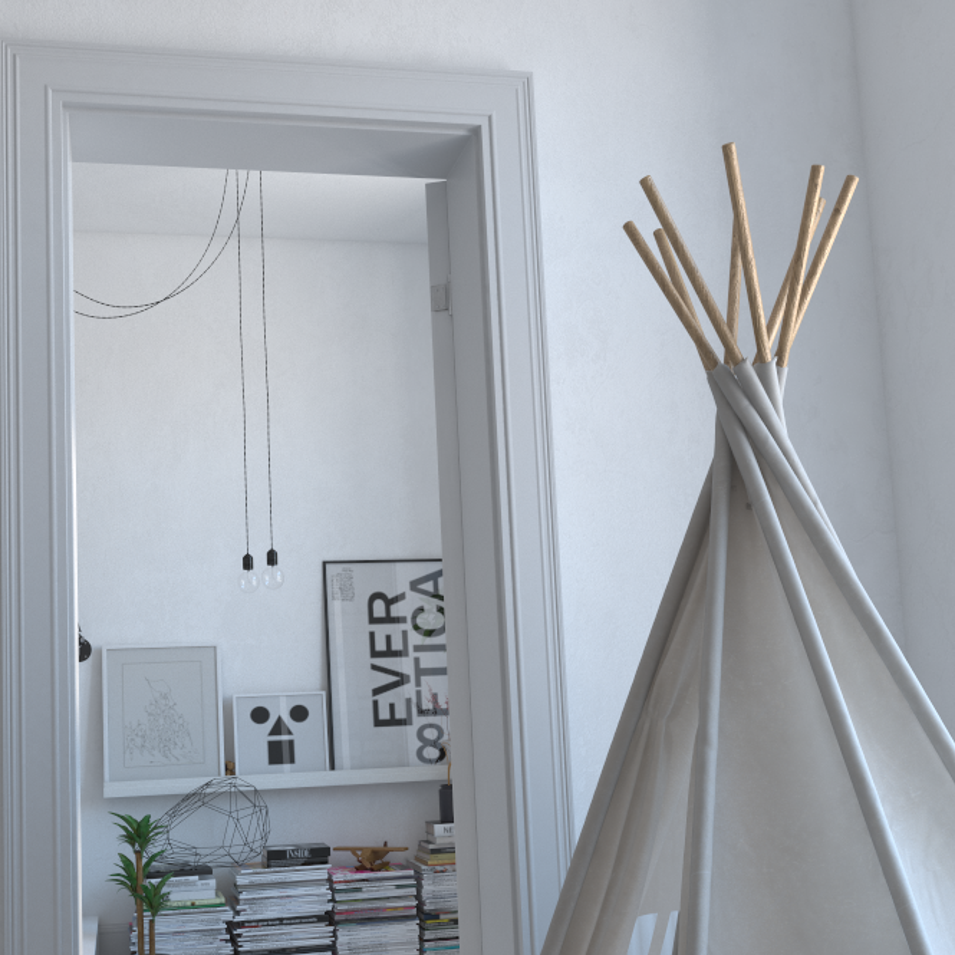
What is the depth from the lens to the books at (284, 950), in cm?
469.8
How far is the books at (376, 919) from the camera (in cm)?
481.1
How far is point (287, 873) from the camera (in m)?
4.727
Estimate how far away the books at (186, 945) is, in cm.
466.7
